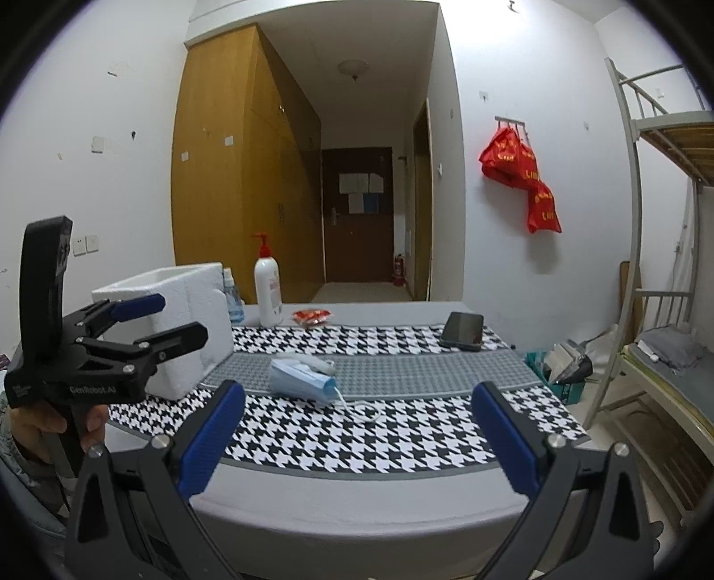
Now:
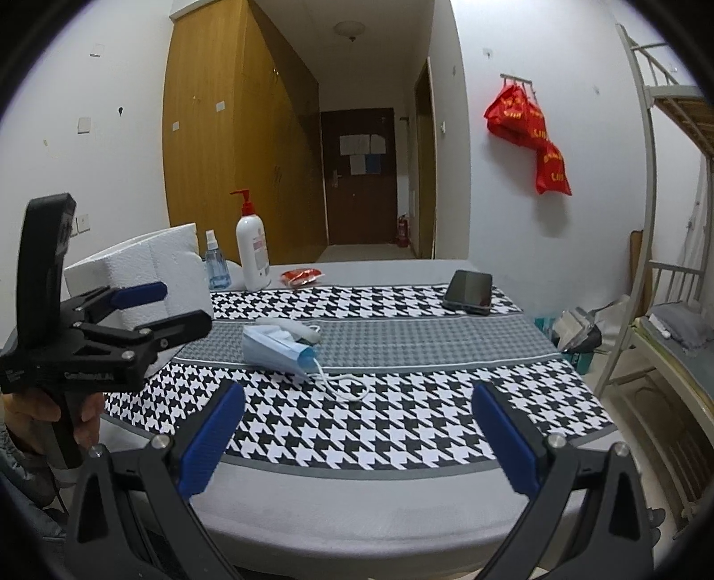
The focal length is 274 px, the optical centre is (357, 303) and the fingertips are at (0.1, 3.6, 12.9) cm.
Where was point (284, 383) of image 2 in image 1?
[307, 408]
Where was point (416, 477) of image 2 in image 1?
[422, 477]
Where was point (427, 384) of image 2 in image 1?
[428, 408]
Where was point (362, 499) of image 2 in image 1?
[379, 494]
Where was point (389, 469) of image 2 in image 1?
[401, 472]
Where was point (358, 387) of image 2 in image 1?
[371, 411]
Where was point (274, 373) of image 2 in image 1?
[297, 399]
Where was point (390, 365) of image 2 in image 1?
[396, 393]
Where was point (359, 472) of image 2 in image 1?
[376, 474]
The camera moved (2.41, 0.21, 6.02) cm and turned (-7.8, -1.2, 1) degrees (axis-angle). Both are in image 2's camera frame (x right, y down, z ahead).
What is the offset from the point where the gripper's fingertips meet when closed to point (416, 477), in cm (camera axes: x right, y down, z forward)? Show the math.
Match in image 1: (422, 477)
Lens distortion: too large to triangulate
Depth by eye: about 16.6 cm
Right of the camera: about 4.2 cm
Down from the camera: about 12.5 cm
From the fingertips = (right, down, depth) - fingertips = (4.2, 12.5, 16.6) - (0.1, 3.6, 12.9) = (4.1, 8.9, 3.7) cm
Between the fingers? no
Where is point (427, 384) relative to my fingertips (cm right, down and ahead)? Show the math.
Match in image 1: (428, 408)
Lens distortion: too large to triangulate
Depth by eye: about 25.9 cm
Right of the camera: about 7.0 cm
Down from the camera: about 8.0 cm
From the fingertips = (right, down, depth) - fingertips = (7.0, 8.0, 25.9) - (0.1, 3.6, 12.9) = (6.9, 4.4, 13.0) cm
Between the fingers? no
